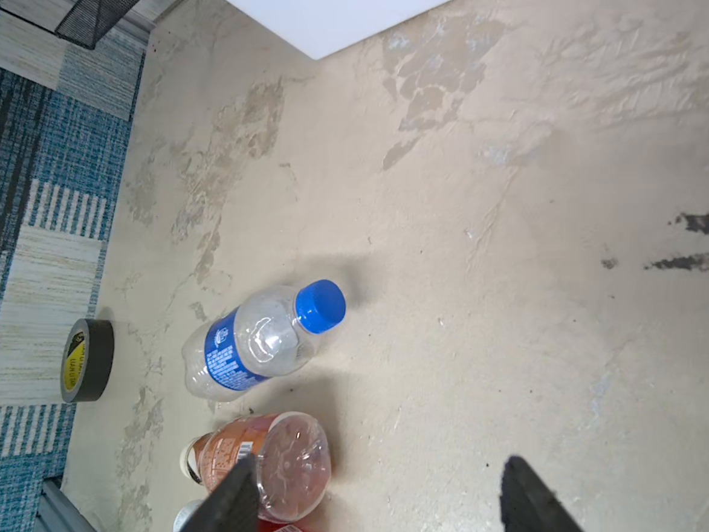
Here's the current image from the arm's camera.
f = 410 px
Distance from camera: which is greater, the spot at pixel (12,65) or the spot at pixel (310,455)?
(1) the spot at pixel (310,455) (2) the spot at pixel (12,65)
(2) the spot at pixel (12,65)
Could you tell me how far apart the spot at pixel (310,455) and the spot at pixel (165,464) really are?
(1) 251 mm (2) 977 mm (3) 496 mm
(1) 251 mm
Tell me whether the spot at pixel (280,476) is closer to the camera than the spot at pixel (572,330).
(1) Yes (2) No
(2) No
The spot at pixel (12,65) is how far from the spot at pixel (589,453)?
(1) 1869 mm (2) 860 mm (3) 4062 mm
(2) 860 mm
